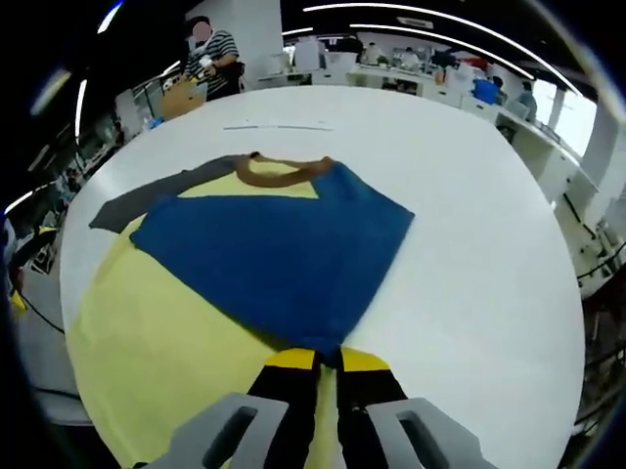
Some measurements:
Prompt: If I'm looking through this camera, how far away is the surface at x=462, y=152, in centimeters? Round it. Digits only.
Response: 28

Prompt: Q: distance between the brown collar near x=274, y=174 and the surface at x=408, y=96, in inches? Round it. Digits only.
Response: 29

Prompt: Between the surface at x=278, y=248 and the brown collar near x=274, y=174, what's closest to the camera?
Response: surface at x=278, y=248

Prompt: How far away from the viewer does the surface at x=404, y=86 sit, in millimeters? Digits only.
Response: 3236

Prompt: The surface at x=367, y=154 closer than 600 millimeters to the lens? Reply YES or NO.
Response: YES

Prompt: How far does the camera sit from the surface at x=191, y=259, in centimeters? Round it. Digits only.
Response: 16

